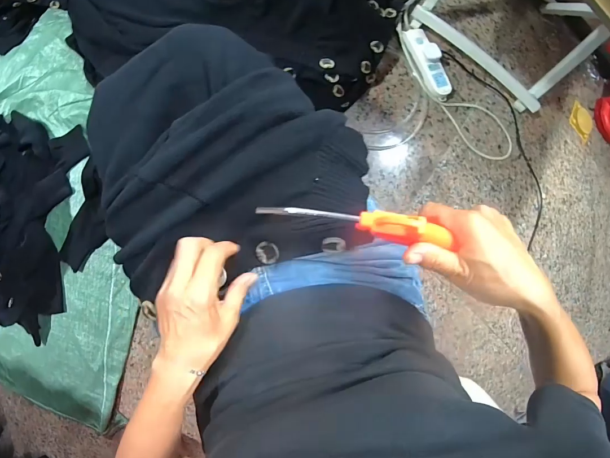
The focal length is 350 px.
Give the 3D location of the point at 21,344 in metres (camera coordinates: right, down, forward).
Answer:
(-0.839, 0.330, 0.738)

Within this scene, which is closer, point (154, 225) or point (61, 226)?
point (154, 225)

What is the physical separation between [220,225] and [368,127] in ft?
1.626

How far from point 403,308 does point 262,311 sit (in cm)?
15.9

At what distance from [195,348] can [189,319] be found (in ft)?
0.093

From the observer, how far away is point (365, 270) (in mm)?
388

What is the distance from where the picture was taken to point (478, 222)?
0.260 metres

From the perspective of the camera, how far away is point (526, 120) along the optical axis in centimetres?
73.5

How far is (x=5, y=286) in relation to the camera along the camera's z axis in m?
0.590

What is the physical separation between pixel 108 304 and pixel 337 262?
66.3cm

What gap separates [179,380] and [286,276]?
0.512ft

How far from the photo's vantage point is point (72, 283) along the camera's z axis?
0.740 metres

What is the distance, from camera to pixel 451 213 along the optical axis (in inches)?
10.79

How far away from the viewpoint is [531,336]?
0.276 m

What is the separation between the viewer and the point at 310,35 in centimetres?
61.2

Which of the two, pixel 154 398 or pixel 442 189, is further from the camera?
pixel 442 189

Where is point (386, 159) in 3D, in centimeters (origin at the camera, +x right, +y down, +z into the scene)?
(18.1, -15.3, 73.8)

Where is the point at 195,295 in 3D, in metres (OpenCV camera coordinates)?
(-0.095, 0.058, 0.289)

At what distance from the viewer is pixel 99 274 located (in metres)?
0.742

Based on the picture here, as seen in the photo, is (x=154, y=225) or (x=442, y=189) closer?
(x=154, y=225)

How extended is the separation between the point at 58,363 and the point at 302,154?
928 mm
